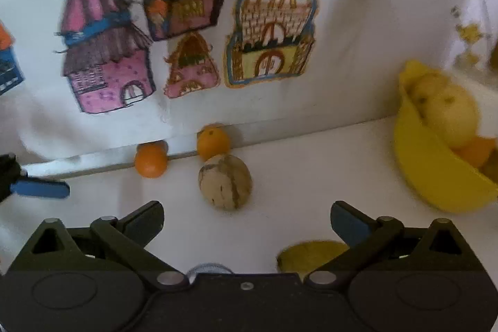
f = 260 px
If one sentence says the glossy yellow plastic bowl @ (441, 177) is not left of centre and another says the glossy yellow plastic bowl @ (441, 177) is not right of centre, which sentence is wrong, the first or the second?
the second

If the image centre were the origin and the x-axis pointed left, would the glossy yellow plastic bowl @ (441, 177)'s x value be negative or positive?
negative

